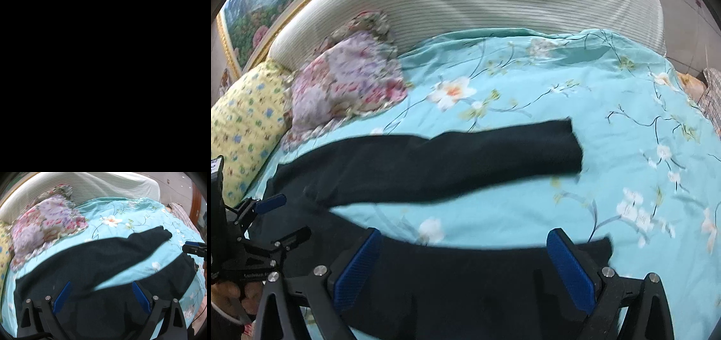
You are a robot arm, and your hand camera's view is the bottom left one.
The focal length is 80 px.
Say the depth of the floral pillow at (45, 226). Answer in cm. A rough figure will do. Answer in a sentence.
The camera is separated from the floral pillow at (45, 226) by 25 centimetres.
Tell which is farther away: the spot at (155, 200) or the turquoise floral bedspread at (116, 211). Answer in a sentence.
Between the spot at (155, 200) and the turquoise floral bedspread at (116, 211), the more distant from the lens is the spot at (155, 200).
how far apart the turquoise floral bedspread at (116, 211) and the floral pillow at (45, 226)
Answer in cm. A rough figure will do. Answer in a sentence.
Measured point to point, the turquoise floral bedspread at (116, 211) and the floral pillow at (45, 226) are 39 centimetres apart.
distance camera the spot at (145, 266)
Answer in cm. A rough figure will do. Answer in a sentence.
The z-distance from the camera to the spot at (145, 266) is 21 centimetres.
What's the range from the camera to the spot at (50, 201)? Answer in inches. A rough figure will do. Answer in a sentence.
The spot at (50, 201) has a depth from the camera of 9 inches.
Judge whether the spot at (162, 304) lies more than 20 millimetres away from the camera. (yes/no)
yes
